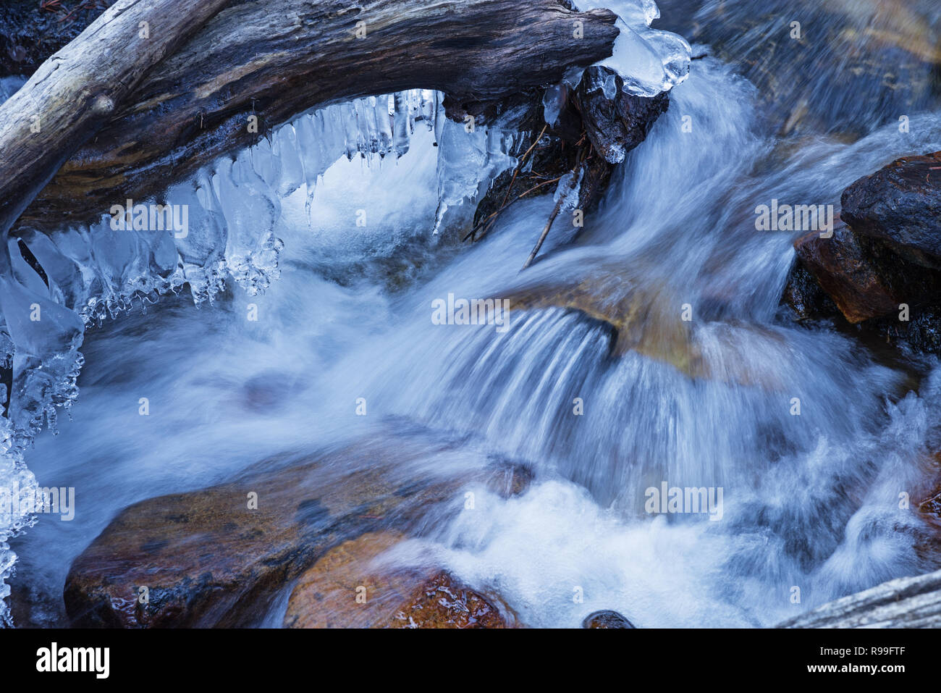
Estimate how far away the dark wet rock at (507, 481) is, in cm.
395.1
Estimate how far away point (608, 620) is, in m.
3.15
